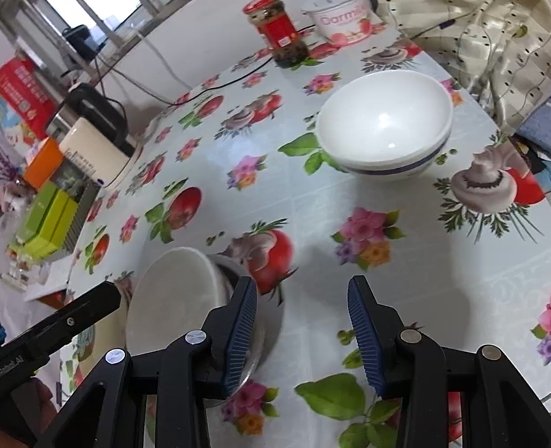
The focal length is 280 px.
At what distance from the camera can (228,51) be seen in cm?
58.6

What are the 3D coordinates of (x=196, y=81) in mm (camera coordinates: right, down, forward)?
(-219, -377, 654)

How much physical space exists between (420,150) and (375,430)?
0.188m

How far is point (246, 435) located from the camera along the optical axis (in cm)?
17.7

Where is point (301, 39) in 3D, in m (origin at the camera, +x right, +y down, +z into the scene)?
(0.039, -0.319, 0.404)

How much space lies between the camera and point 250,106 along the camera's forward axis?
422 millimetres

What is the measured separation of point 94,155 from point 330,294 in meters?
0.580

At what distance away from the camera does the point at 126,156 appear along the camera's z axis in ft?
1.856

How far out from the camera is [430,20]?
0.356m

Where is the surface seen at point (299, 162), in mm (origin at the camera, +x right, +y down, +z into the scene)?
(26, -66, 294)

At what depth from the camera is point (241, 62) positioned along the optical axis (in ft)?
1.850

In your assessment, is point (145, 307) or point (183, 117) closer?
point (145, 307)

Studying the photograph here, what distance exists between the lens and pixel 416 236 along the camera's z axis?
7.50 inches

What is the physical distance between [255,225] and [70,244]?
0.584 metres

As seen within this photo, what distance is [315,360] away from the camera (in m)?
0.185

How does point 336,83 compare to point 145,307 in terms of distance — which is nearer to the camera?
point 145,307

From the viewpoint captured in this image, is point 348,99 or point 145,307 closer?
point 145,307

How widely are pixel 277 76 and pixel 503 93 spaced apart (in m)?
0.400

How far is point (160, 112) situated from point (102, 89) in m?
0.202

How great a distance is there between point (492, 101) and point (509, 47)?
0.112 meters

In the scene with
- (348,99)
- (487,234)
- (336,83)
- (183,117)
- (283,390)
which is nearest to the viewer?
(487,234)

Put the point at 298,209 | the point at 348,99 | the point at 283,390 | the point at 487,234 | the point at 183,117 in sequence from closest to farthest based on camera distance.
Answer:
1. the point at 487,234
2. the point at 283,390
3. the point at 348,99
4. the point at 298,209
5. the point at 183,117

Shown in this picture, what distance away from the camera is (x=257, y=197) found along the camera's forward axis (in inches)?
11.80
